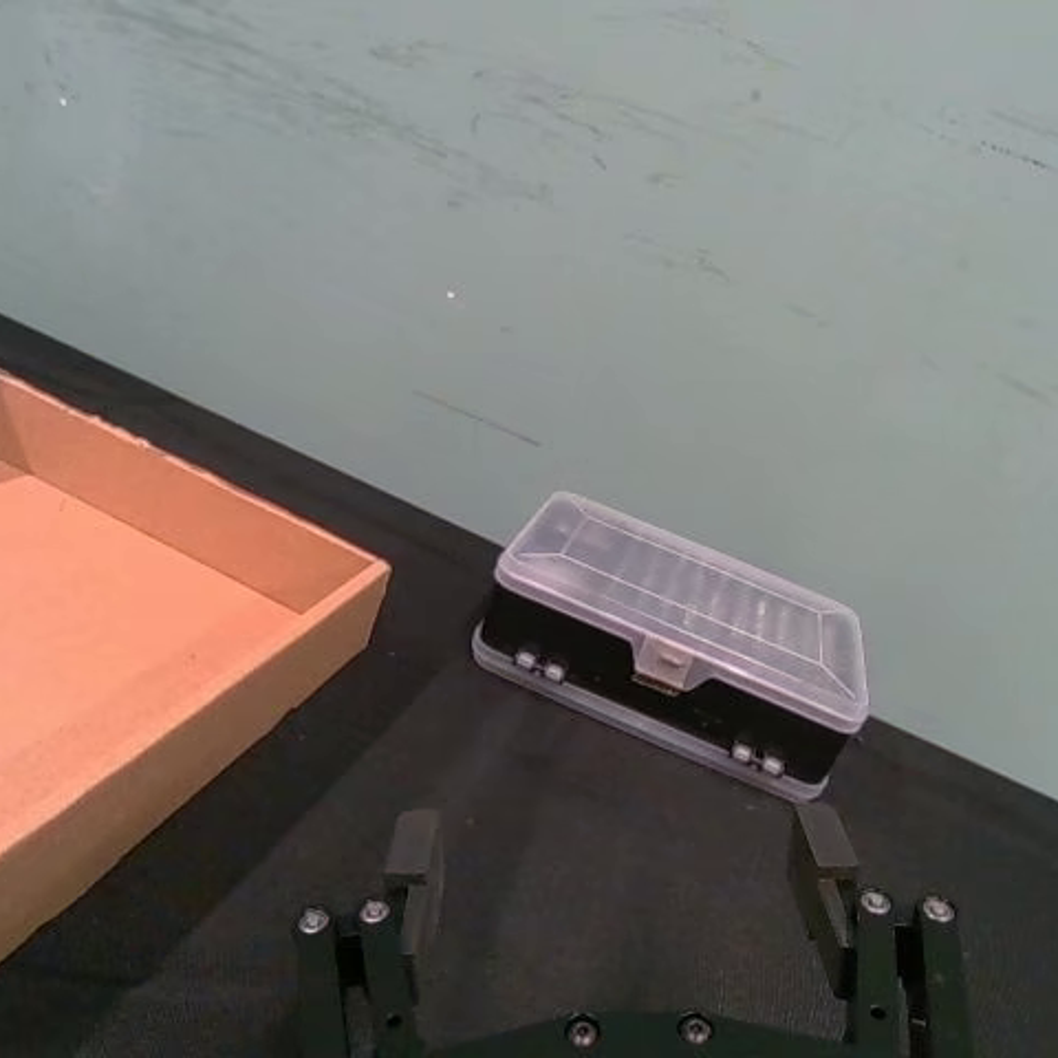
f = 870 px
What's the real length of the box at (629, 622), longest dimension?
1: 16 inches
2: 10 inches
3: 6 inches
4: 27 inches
3
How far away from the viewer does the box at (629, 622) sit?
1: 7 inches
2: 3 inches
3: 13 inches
3
